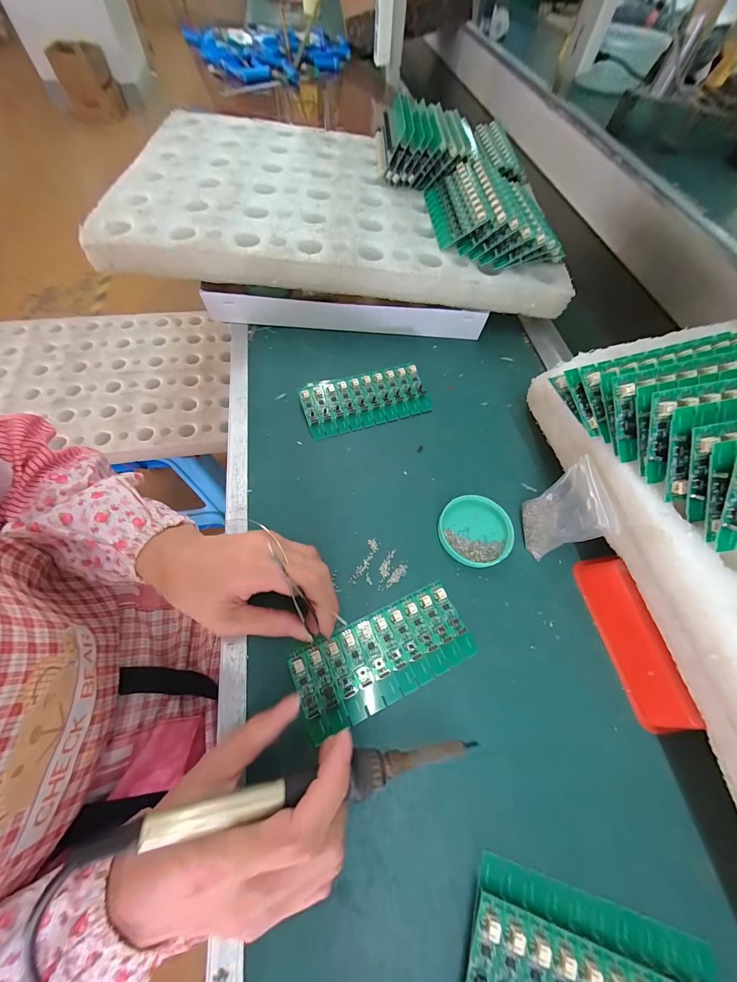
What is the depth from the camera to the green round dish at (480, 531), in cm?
30.1
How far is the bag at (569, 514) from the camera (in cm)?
28.0
